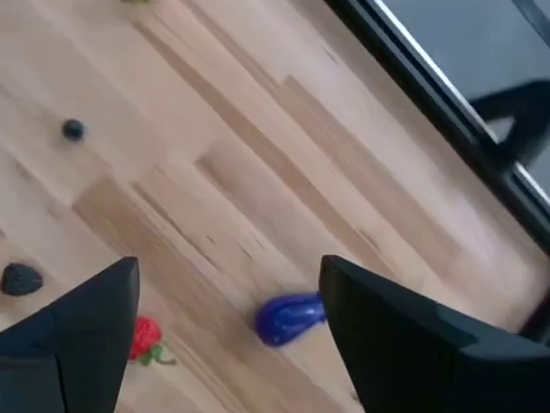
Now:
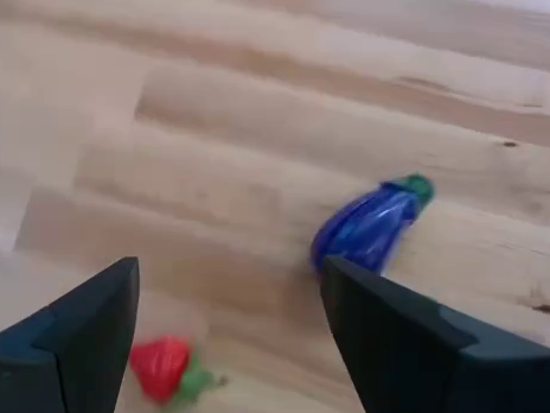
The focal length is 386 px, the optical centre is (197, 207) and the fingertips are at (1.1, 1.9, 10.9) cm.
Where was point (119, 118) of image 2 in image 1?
[184, 158]
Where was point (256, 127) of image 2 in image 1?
[264, 213]
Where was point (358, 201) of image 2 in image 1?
[299, 297]
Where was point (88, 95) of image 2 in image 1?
[172, 130]
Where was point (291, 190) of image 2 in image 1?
[263, 263]
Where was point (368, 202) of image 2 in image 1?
[304, 300]
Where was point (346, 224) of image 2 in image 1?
[286, 307]
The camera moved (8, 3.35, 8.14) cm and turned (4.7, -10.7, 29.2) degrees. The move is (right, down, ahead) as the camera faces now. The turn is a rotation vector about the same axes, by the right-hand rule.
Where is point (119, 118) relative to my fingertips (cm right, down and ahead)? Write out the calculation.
Same point in image 1: (184, 158)
Lens distortion: small
With the camera's turn undone = (184, 158) rotated by (-4.7, 10.7, -29.2) degrees = (239, 183)
Shift in x = 239 - 119 = 120 px
Pixels from centre = 239 - 197 = 42 px
Depth = (focal length · move right - pixels from centre · move ahead) / shift = (386 · 8 - 42 · 8.14) / 120 = (3088 - 341.88) / 120 = 2746.12 / 120 = 22.9 cm
Right of the camera = (x - centre x) · depth / focal length = (119 - 197) · 22.9 / 386 = -4.6 cm
Down from the camera = (y - centre y) · depth / focal length = (118 - 207) · 22.9 / 386 = -5.3 cm
From the fingertips = (right, down, depth) - fingertips = (-4.6, -5.3, 22.9) - (1.1, 1.9, 10.9) = (-5.7, -7.2, 12.0) cm
Between the fingers? no
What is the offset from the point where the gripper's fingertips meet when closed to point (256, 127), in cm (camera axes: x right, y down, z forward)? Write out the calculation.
Same point in image 1: (264, 213)
Lens distortion: small
With the camera's turn undone = (264, 213) rotated by (-4.7, 10.7, -29.2) degrees = (341, 191)
Shift in x = 341 - 256 = 85 px
Pixels from centre = 341 - 197 = 144 px
Depth = (focal length · move right - pixels from centre · move ahead) / shift = (386 · 8 - 144 · 8.14) / 85 = (3088 - 1172.16) / 85 = 1915.84 / 85 = 22.5 cm
Right of the camera = (x - centre x) · depth / focal length = (256 - 197) · 22.5 / 386 = 3.4 cm
Down from the camera = (y - centre y) · depth / focal length = (127 - 207) · 22.5 / 386 = -4.7 cm
From the fingertips = (right, down, depth) - fingertips = (3.4, -4.7, 22.5) - (1.1, 1.9, 10.9) = (2.3, -6.6, 11.6) cm
Between the fingers? no
